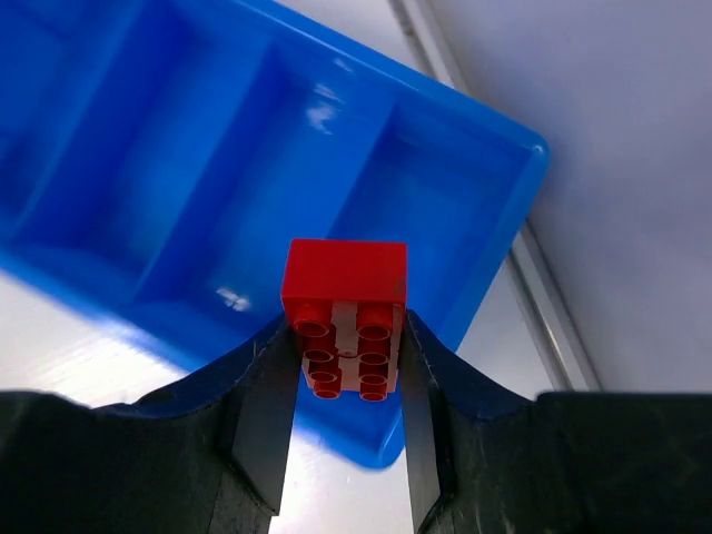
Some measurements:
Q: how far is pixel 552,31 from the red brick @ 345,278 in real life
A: 18.6 cm
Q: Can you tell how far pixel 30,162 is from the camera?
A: 31.7 cm
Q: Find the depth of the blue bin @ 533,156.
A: 23.0 cm
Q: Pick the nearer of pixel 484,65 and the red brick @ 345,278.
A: The red brick @ 345,278
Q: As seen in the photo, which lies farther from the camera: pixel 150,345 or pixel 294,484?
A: Pixel 294,484
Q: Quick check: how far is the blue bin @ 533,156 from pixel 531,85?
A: 5.2 cm
